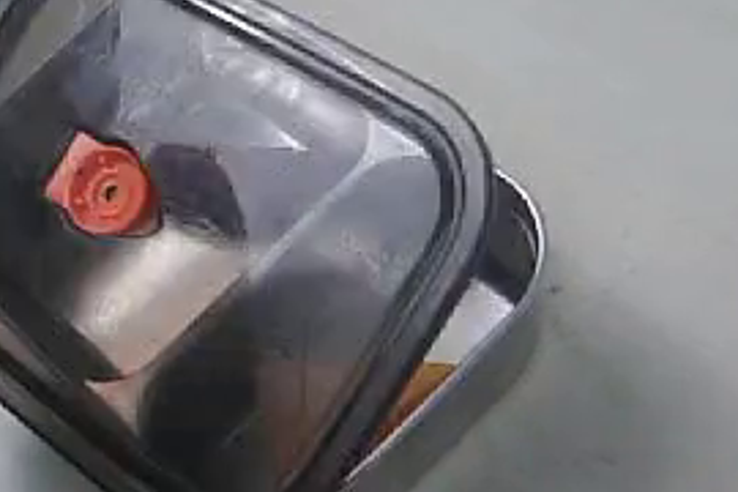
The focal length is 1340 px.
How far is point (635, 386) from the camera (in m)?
0.460
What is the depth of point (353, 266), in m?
0.434
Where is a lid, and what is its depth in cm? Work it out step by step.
Position in the image: (187, 228)
Edge pixels: (57, 445), (294, 16)
Span in the image = sqrt((294 - 57)^2 + (445 - 16)^2) = 490 px
Physical span: about 16.7 cm
Depth = focal length * physical span / span in the image = 1340 * 16.7 / 490 = 45.7 cm
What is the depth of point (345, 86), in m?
0.456
